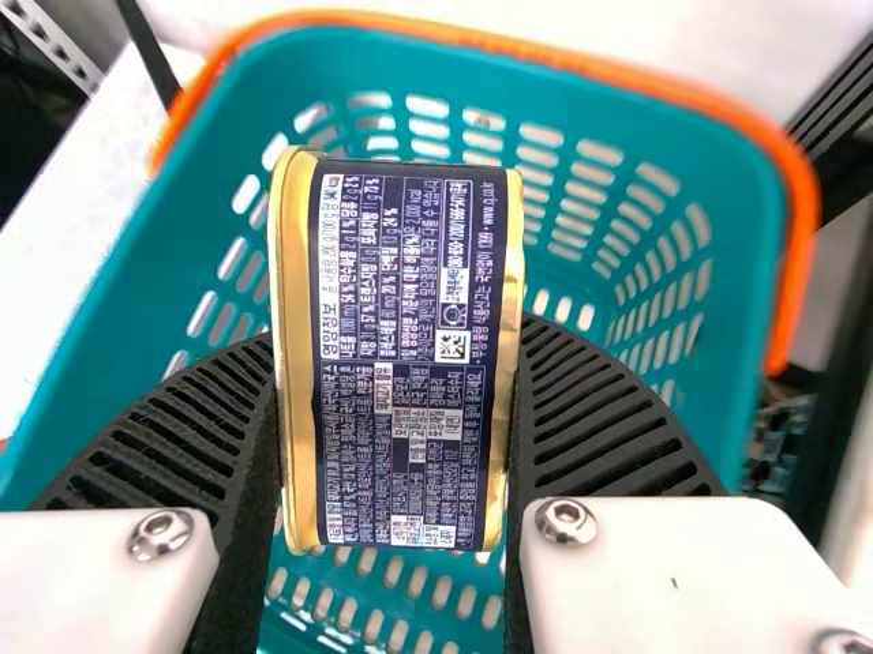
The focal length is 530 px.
est. length of the can @ (396, 258): 8.2 centimeters
the can @ (396, 258) width, estimated: 4.9 centimeters
farther target (the can @ (396, 258), the basket @ (669, 200)): The basket
